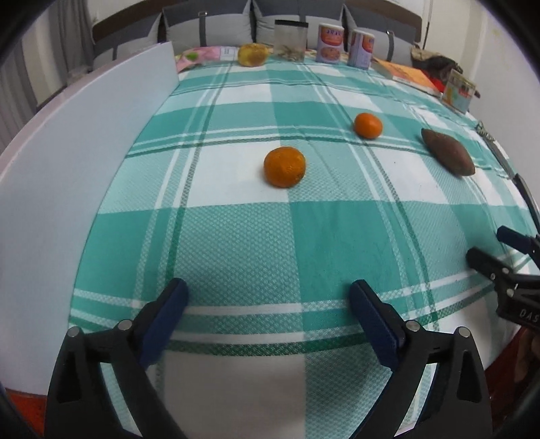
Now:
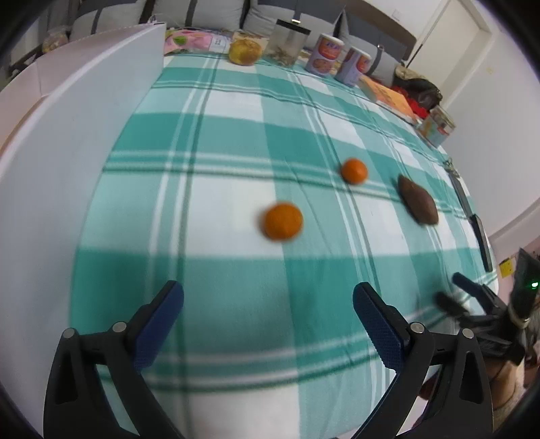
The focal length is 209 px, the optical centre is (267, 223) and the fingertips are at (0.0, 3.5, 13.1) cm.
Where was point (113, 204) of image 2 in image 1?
[130, 178]
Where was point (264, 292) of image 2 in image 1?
[265, 234]
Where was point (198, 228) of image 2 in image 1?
[203, 184]
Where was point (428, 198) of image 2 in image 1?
[456, 144]
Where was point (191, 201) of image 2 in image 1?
[198, 164]
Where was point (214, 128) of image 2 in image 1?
[224, 112]
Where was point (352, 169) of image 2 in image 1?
[363, 121]
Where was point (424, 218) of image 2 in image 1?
[459, 168]
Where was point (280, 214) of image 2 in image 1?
[278, 154]
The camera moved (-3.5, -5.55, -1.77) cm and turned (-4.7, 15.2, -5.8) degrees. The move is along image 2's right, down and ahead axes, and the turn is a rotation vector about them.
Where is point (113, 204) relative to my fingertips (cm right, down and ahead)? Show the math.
Match in image 1: (130, 178)
Lens distortion: too large to triangulate
Estimated depth ≈ 14.2 cm
Right of the camera ≈ -13.1 cm
Down from the camera ≈ -1.6 cm
Offset = (right, down, depth) - fingertips = (-13.1, -1.6, 14.2) - (0.0, 3.5, 13.1) = (-13.1, -5.1, 1.1) cm
Would closing now pinch that exact spot? no
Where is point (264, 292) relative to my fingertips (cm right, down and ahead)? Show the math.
Match in image 1: (265, 234)
Lens distortion: small
Without the rotation = (265, 234) rotated by (4.7, -15.2, 5.8) degrees = (208, 214)
Disparity in y = 214 - 292 = -78 px
Pixels from centre = 214 - 223 = -9 px
Depth = (focal length * move down - pixels from centre * move ahead) / disparity = (209 * (-5.55) - (-9) * (-1.77)) / (-78) = (-1159.95 - 15.93) / (-78) = -1175.88 / (-78) = 15.1 cm
Right of the camera ≈ -0.2 cm
Down from the camera ≈ 5.2 cm
Offset = (right, down, depth) - fingertips = (-0.2, 5.2, 15.1) - (0.0, 3.5, 13.1) = (-0.2, 1.7, 2.0) cm
Would closing now pinch that exact spot? no
